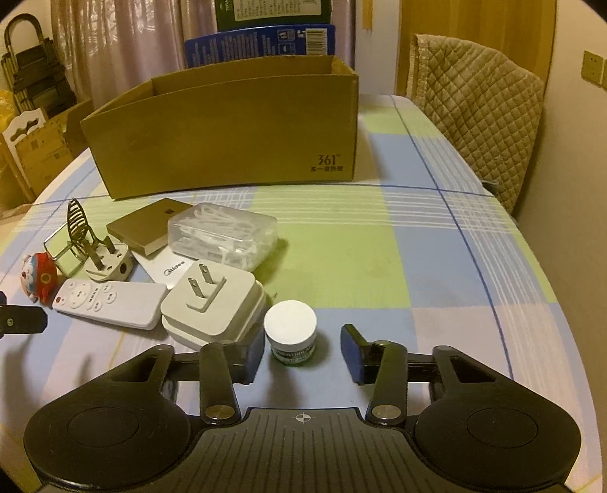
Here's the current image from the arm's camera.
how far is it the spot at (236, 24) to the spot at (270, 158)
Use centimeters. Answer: Roughly 32.4 centimeters
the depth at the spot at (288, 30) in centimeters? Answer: Roughly 36.6 centimeters
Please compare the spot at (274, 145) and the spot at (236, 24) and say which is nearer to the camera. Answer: The spot at (274, 145)
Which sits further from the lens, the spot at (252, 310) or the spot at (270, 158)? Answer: The spot at (270, 158)
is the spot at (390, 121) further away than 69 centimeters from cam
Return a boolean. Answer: False
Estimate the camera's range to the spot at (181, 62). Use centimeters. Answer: Roughly 116.2 centimeters
